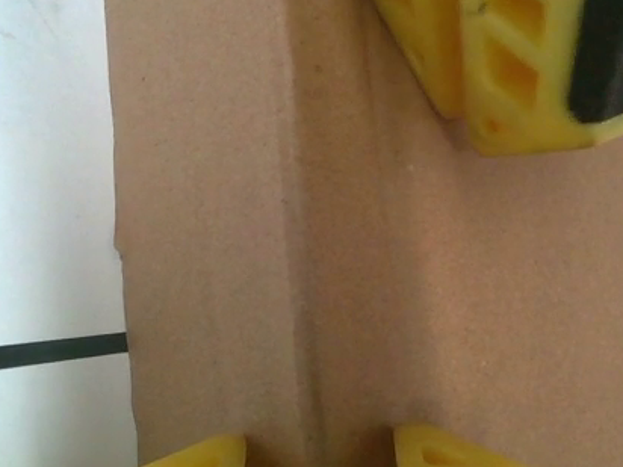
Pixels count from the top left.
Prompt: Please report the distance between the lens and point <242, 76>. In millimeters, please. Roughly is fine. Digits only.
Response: 93

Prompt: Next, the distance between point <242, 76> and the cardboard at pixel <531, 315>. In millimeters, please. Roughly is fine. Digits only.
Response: 76

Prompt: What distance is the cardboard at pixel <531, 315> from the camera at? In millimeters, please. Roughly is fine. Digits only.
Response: 123

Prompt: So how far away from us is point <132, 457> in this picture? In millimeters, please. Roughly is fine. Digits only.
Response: 113

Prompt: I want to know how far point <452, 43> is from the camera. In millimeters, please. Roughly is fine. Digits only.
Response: 91

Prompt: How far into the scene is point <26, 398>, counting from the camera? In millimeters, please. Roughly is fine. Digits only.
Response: 102

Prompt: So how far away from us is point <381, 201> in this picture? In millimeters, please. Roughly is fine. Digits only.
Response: 99

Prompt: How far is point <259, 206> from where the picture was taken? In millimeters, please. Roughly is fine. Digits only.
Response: 90

